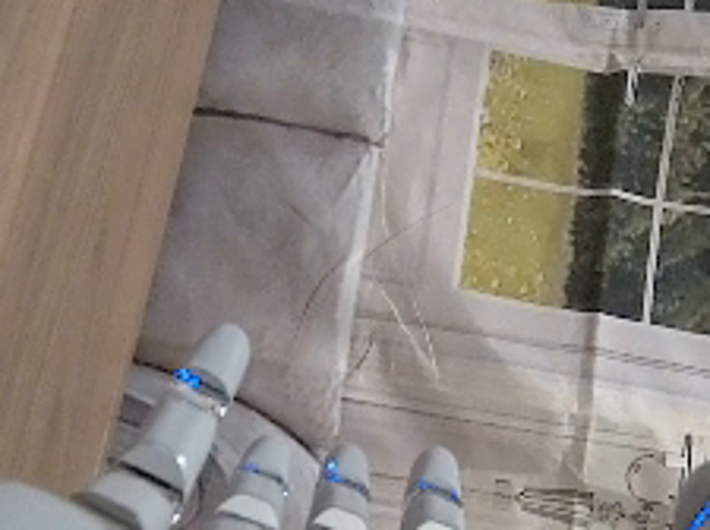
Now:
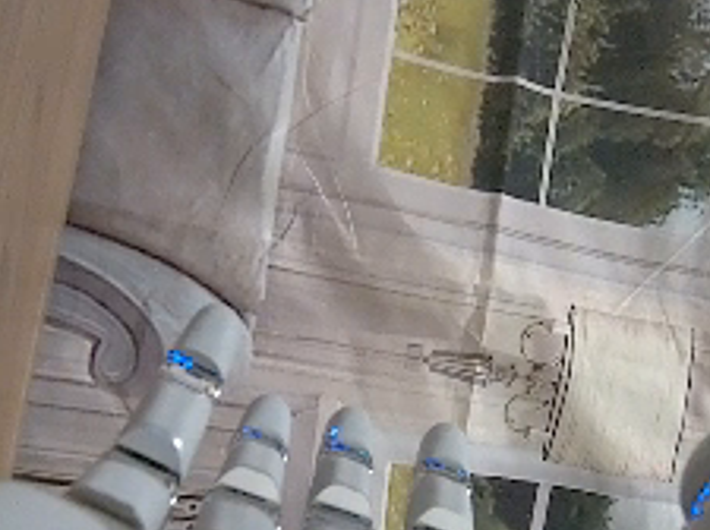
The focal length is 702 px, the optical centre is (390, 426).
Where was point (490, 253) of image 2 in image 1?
[588, 378]
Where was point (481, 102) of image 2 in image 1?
[572, 217]
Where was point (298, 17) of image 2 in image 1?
[375, 143]
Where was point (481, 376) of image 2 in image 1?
[581, 516]
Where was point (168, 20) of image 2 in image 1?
[244, 155]
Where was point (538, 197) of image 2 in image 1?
[641, 315]
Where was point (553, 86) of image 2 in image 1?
[654, 196]
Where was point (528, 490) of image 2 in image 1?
out of view
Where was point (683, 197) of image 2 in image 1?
out of view
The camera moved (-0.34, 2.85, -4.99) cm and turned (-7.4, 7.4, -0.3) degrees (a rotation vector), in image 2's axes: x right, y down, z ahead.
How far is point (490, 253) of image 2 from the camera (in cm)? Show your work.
In image 1: (588, 378)
Lens distortion: small, but non-square pixels can throw off triangulation
Estimated depth ≈ 50.5 cm
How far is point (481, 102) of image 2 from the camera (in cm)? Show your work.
In image 1: (572, 217)
Lens distortion: small, but non-square pixels can throw off triangulation
Estimated depth ≈ 50.1 cm
